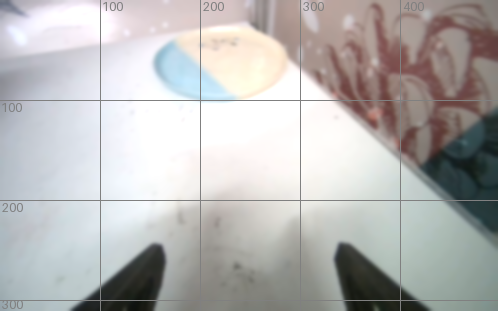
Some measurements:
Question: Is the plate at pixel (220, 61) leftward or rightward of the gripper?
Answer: Left.

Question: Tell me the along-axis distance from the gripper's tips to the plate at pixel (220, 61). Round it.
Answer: 27 cm.

